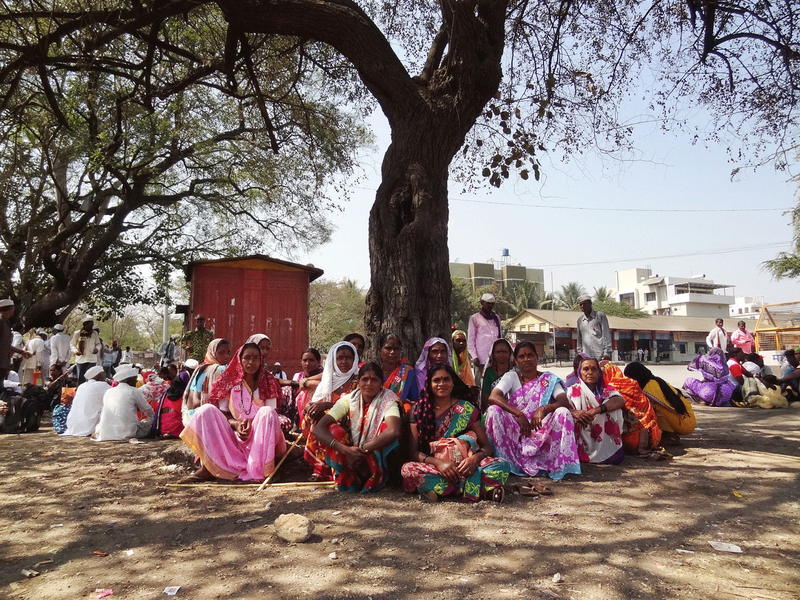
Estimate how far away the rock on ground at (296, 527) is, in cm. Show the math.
Opposite edges: (274, 526), (314, 526)
Real size ≈ 23.6 cm
Size in the image = 314 - 274 = 40 px
Focal length ≈ 550 px
Distance = focal length × real size / size in the image = 550 × 23.6 / 40 = 324.5 cm
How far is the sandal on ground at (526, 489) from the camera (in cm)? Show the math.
Opposite edges: (516, 491), (538, 491)
Real size ≈ 16.5 cm
Size in the image = 538 - 516 = 22 px
Distance = focal length × real size / size in the image = 550 × 16.5 / 22 = 412.5 cm
